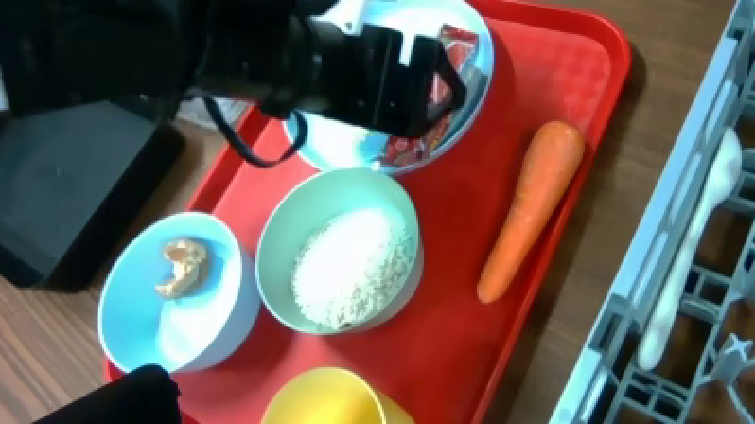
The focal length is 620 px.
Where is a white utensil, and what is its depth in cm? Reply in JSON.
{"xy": [727, 163], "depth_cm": 36.9}
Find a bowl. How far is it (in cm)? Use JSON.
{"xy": [180, 334], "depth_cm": 46.0}
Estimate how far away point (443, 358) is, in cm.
40.2
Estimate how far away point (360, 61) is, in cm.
37.4
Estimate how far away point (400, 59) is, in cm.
37.7
